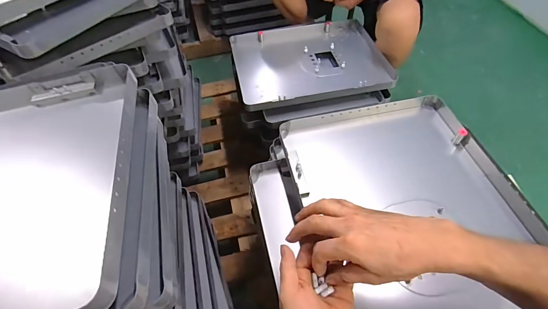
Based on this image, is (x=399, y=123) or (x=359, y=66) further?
(x=359, y=66)

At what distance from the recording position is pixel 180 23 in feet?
4.97

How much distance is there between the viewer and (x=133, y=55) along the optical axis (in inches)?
29.45

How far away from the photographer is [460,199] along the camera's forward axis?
617mm

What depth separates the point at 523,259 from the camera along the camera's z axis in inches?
11.37

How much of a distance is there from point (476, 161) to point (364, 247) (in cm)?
40.0

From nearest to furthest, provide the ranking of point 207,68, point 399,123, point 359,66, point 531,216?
point 531,216 → point 399,123 → point 359,66 → point 207,68

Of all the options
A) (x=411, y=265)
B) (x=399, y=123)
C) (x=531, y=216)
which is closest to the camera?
(x=411, y=265)

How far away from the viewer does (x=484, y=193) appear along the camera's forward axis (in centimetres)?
56.5

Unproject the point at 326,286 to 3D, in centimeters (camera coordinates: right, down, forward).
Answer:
(6.1, 15.1, 35.7)

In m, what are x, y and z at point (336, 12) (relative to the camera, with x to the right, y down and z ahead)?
(0.307, -0.697, 1.530)

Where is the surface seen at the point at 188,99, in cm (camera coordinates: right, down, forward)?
(-29.9, -19.3, 108.1)

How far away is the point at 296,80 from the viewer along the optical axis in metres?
0.95

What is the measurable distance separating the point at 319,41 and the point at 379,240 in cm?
88.9

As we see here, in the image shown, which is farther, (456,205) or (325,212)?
(456,205)

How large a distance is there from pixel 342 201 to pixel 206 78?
141.0 cm

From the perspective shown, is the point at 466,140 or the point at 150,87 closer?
the point at 466,140

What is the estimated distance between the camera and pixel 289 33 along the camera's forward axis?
110.3 centimetres

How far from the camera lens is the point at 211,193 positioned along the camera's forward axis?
40.30 inches

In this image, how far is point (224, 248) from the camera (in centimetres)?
102.2

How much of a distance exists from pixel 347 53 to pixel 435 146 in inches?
18.63

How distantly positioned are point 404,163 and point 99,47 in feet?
2.34

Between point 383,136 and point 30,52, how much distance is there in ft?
2.46
